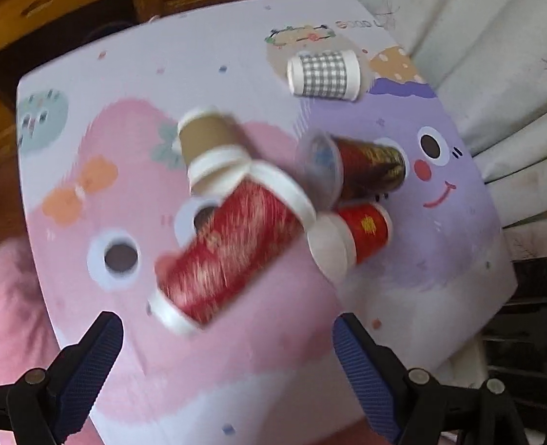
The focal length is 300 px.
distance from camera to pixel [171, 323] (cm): 28.7
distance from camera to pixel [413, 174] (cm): 46.0
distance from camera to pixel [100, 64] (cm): 42.4
